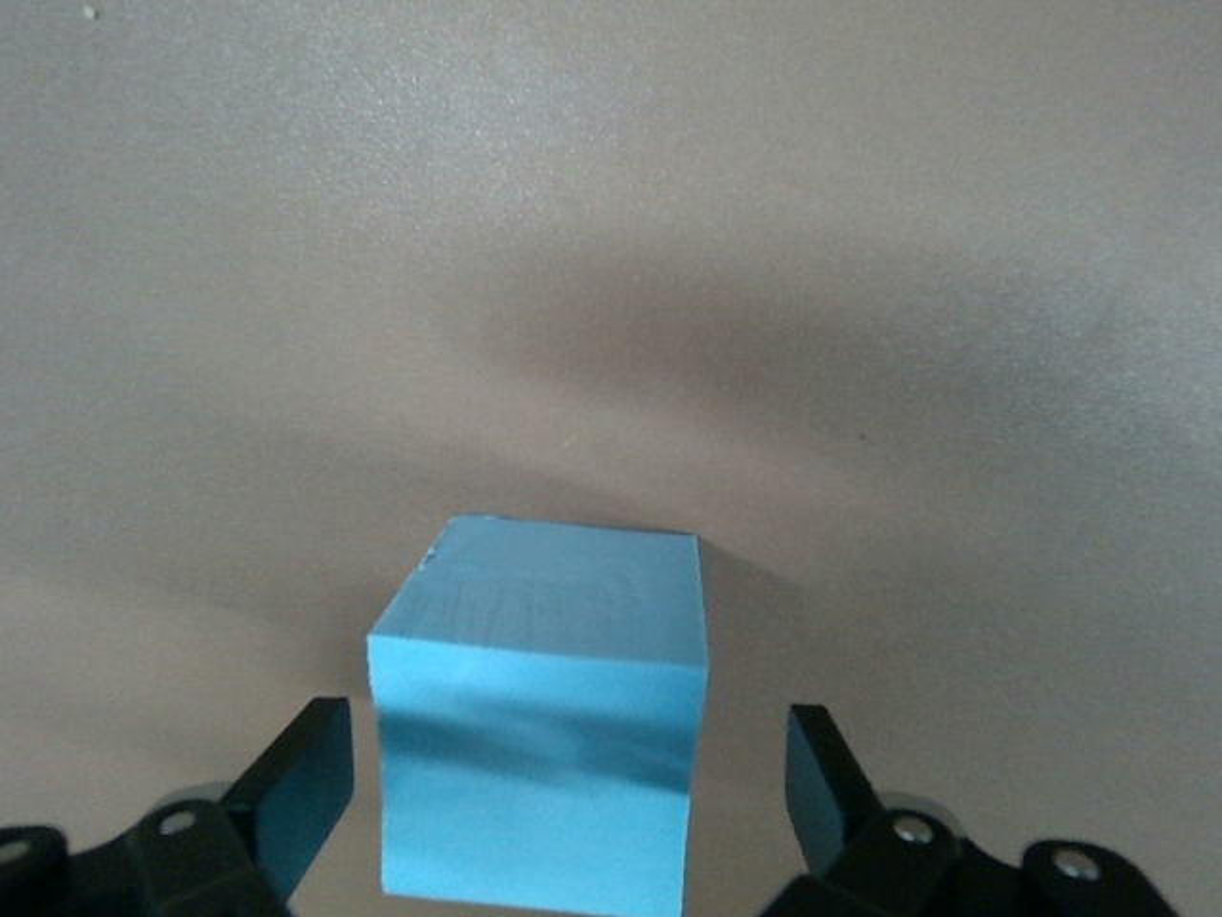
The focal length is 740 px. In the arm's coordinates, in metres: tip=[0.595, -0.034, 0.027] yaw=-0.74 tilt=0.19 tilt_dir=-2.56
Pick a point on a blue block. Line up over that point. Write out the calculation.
Blue block: at (545, 747)
Spot straight below the gripper: (570, 746)
Error right in the picture ~ 0.000 m
Error up in the picture ~ 0.023 m
Picture right, in the arm's axes = (cos(yaw), sin(yaw)) = (cos(-0.74), sin(-0.74)) = (0.738, -0.674)
Picture up, in the arm's axes = (-sin(yaw), cos(yaw)) = (0.674, 0.738)
Move = error right * picture right + error up * picture up = 0.000 * (0.738, -0.674) + 0.023 * (0.674, 0.738) = (0.016, 0.017) m
Goal = tip + move = (0.595, -0.034) + (0.016, 0.017) = (0.611, -0.017) m
Distance to move = sqrt(0.016**2 + 0.017**2) = 0.023 m
Already lined up (within 0.02 m)? 0.023 >= 0.02, so no
